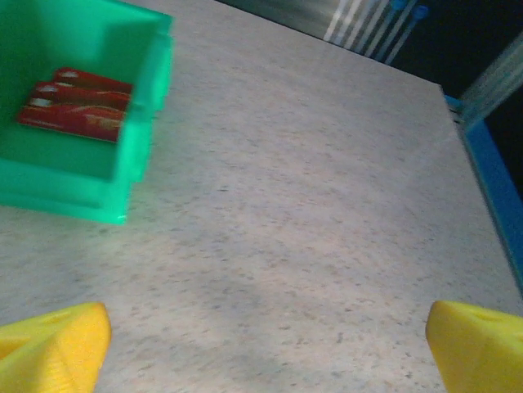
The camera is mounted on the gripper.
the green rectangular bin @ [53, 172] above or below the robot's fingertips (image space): Above.
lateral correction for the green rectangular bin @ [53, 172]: Left.
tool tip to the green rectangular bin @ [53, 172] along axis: 11.4 centimetres.
